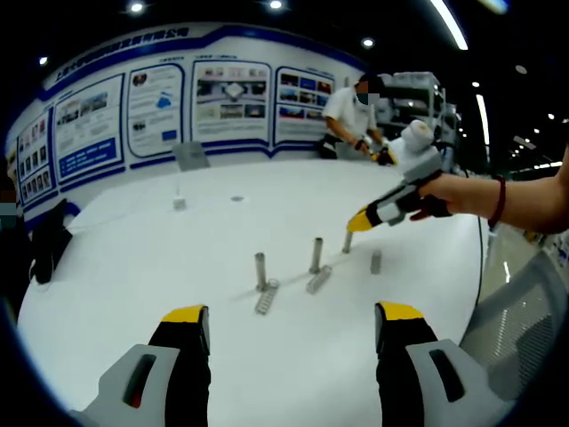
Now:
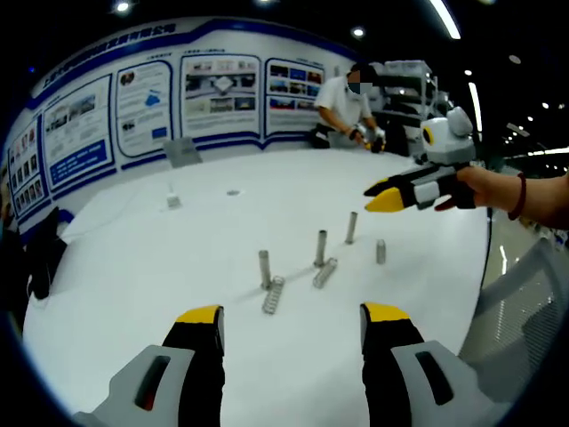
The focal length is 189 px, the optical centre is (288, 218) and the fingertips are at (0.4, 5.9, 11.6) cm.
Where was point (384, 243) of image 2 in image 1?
[380, 253]
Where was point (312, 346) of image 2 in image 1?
[301, 348]
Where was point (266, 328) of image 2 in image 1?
[258, 329]
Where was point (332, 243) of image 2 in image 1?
[328, 251]
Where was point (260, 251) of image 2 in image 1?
[257, 253]
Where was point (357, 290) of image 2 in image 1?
[352, 297]
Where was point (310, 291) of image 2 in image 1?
[304, 295]
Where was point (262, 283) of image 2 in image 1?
[258, 285]
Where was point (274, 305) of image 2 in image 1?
[267, 306]
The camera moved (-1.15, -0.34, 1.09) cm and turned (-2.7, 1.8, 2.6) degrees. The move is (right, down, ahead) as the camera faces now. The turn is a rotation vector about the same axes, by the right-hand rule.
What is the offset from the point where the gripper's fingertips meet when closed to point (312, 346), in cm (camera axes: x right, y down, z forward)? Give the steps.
Match in image 1: (301, 348)
Lens distortion: too large to triangulate
Depth: about 16.0 cm
Right of the camera: about 2.4 cm
Down from the camera: about 13.1 cm
From the fingertips = (right, down, depth) - fingertips = (2.4, 13.1, 16.0) - (0.4, 5.9, 11.6) = (2.0, 7.2, 4.4) cm
Between the fingers? no
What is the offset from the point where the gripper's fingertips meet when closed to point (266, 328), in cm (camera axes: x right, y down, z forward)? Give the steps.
Match in image 1: (258, 329)
Lens distortion: too large to triangulate
Depth: about 18.0 cm
Right of the camera: about -2.4 cm
Down from the camera: about 12.1 cm
From the fingertips = (right, down, depth) - fingertips = (-2.4, 12.1, 18.0) - (0.4, 5.9, 11.6) = (-2.8, 6.2, 6.4) cm
Between the fingers? no
